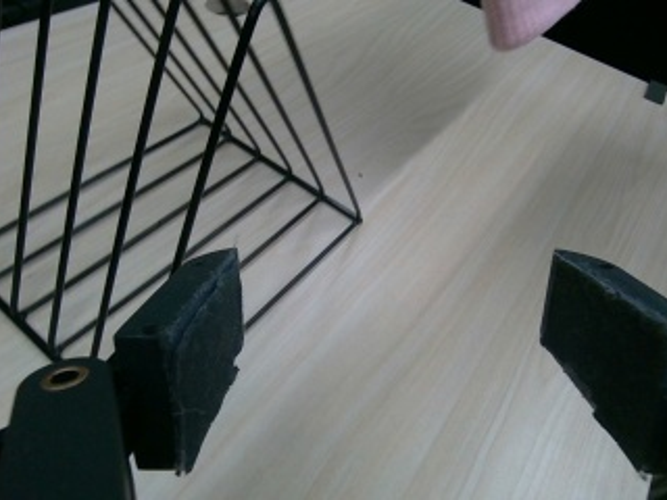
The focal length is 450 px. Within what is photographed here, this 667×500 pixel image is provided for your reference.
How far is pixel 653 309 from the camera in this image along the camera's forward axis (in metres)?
0.07

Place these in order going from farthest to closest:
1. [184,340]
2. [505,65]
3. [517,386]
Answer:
1. [505,65]
2. [517,386]
3. [184,340]

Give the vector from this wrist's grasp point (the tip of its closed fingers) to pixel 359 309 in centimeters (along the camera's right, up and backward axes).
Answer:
(0.2, -2.9, -16.8)

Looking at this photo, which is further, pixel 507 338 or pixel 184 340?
pixel 507 338

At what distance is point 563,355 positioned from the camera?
92mm

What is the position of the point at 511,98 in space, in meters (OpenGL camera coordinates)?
(0.181, 0.153, -0.449)

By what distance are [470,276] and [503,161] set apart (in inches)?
5.36

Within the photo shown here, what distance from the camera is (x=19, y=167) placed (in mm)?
325

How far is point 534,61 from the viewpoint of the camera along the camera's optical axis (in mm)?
503

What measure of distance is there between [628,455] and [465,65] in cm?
47.6

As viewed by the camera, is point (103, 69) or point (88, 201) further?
point (103, 69)

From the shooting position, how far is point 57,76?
0.39m

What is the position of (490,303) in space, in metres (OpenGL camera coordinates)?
(0.104, -0.035, -0.294)

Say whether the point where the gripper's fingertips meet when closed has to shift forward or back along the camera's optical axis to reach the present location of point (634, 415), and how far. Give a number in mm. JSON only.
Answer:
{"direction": "back", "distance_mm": 40}

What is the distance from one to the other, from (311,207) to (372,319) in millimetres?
96

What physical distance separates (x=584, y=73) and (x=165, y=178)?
0.47 meters

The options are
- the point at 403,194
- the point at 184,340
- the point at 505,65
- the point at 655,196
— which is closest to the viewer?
the point at 184,340

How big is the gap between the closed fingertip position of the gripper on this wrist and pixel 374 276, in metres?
0.19

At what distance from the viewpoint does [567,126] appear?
0.43 meters

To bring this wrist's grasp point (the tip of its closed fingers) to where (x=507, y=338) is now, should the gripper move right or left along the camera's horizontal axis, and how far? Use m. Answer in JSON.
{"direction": "right", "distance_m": 0.095}

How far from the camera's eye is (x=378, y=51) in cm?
47.8

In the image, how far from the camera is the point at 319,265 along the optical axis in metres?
0.30

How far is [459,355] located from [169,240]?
0.647 feet

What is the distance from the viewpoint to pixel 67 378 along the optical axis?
0.221 feet

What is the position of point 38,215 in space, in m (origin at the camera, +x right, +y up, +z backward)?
(-0.190, 0.022, -0.300)

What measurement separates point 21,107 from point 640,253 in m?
0.50
